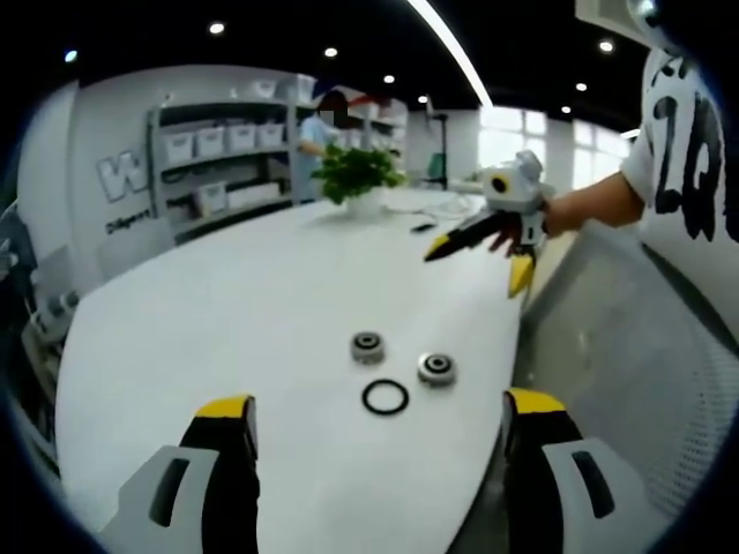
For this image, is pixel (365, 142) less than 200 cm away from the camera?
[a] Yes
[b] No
b
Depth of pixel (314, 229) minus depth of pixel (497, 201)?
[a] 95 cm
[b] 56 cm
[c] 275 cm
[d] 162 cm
b
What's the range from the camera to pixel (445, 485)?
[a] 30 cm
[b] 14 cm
b
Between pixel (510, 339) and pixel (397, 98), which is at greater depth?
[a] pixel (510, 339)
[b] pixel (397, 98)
b
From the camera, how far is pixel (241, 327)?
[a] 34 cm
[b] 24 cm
a
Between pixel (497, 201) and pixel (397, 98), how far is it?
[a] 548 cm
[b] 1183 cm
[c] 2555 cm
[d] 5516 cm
a
